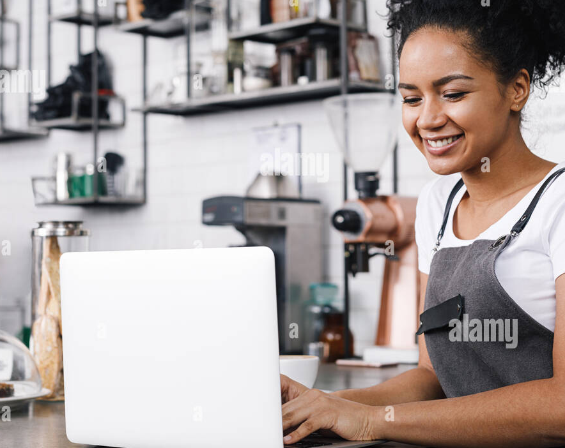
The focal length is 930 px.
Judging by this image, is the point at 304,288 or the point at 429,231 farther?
the point at 304,288

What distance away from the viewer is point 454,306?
4.29ft

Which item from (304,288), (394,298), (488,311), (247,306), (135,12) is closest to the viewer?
(247,306)

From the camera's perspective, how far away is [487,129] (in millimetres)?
1307

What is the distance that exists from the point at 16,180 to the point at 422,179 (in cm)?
239

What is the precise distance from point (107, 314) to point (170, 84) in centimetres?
289

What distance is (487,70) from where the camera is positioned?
1297 millimetres

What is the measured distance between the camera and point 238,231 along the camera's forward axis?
11.4 ft

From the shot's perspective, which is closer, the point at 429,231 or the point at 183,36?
the point at 429,231

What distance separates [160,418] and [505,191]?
598 mm

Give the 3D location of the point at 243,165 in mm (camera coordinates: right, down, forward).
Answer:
(-159, -240, 3800)

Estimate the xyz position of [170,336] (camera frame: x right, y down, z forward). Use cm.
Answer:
(-13, 13, 111)

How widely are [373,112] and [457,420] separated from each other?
1.93 metres

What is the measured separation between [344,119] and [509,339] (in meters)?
1.81

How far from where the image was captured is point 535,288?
1240mm

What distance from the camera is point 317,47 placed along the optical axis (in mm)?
3324

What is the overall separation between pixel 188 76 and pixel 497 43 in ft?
8.25

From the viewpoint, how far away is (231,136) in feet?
12.6

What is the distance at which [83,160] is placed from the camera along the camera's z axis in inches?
175

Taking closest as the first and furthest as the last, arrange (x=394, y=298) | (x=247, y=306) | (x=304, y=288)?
(x=247, y=306) → (x=394, y=298) → (x=304, y=288)

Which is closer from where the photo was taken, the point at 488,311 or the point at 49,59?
the point at 488,311

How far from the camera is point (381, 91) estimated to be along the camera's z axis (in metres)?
3.29

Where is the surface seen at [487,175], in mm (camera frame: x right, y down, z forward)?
(303, -72, 1368)
